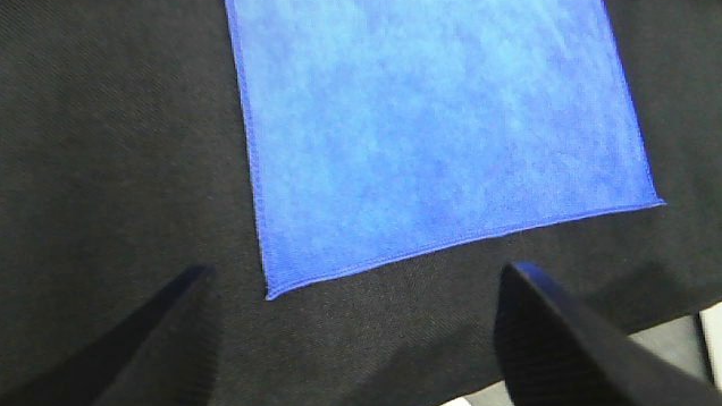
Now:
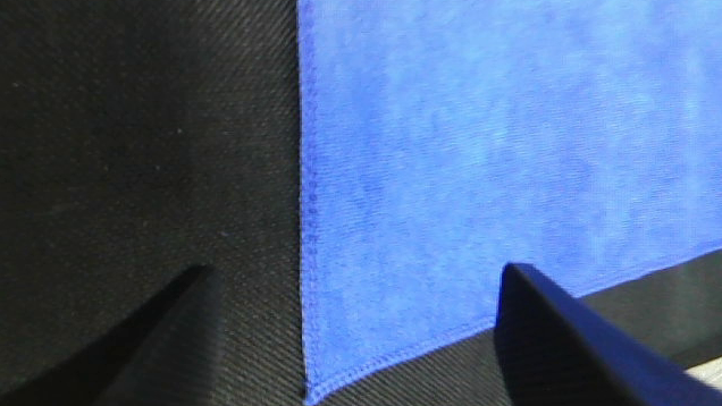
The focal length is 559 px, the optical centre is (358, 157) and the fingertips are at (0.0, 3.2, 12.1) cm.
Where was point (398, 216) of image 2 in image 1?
[313, 190]
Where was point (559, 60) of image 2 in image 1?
[405, 101]
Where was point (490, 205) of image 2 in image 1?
[375, 186]
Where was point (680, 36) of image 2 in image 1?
[493, 83]
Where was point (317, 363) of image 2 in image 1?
[272, 275]
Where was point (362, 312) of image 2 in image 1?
[298, 246]
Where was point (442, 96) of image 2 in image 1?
[329, 124]
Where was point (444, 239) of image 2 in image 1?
[346, 206]
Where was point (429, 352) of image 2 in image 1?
[346, 275]
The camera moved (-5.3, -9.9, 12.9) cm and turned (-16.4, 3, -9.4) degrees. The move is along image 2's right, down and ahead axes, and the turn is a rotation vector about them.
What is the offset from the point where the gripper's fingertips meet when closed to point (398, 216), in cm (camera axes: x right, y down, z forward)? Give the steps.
Match in image 1: (313, 190)
Lens distortion: small
Without the rotation = (313, 190) rotated by (16.4, -3, 9.4) degrees = (290, 17)
Parallax in y = 17 - 216 = -199 px
Pixels from centre = 17 - 157 = -140 px
Depth = (focal length * move down - pixels from centre * move ahead) / parallax = (559 * (-9.9) - (-140) * 12.9) / (-199) = (-5534.1 - (-1806)) / (-199) = -3728.1 / (-199) = 18.7 cm
Right of the camera = (x - centre x) * depth / focal length = (398 - 358) * 18.7 / 559 = 1.3 cm
Down from the camera = (y - centre y) * depth / focal length = (216 - 157) * 18.7 / 559 = 2.0 cm
From the fingertips = (right, down, depth) - fingertips = (1.3, 2.0, 18.7) - (0.0, 3.2, 12.1) = (1.3, -1.2, 6.6) cm
Between the fingers? no
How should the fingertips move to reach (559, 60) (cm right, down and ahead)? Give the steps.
Match in image 1: (405, 101)
Lens distortion: small
Without the rotation = (405, 101) rotated by (16.4, -3, 9.4) degrees = (401, -62)
Parallax in x = 401 - 559 = -158 px
Pixels from centre = 401 - 358 = 43 px
Depth = (focal length * move right - pixels from centre * move ahead) / parallax = (559 * (-5.3) - 43 * 12.9) / (-158) = (-2962.7 - 554.7) / (-158) = -3517.4 / (-158) = 22.3 cm
Right of the camera = (x - centre x) * depth / focal length = (559 - 358) * 22.3 / 559 = 8.0 cm
Down from the camera = (y - centre y) * depth / focal length = (60 - 157) * 22.3 / 559 = -3.9 cm
From the fingertips = (right, down, depth) - fingertips = (8.0, -3.9, 22.3) - (0.0, 3.2, 12.1) = (8.0, -7.1, 10.2) cm
Between the fingers? no
